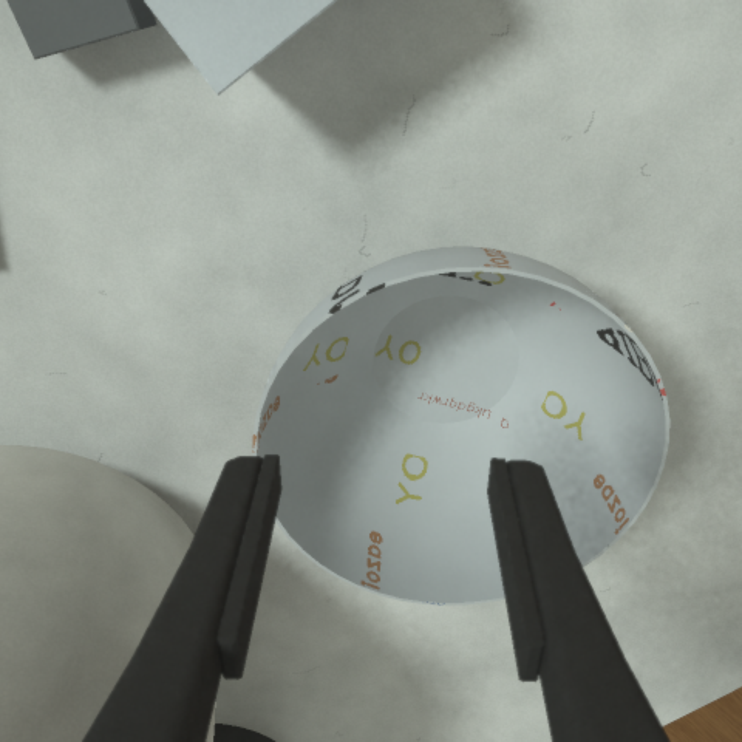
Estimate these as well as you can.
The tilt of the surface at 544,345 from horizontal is 39°.
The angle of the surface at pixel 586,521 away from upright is 8°.
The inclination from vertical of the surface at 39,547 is 9°.
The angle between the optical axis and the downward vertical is 30°.
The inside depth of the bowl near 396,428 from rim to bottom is 0.055 meters.
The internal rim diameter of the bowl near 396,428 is 0.111 meters.
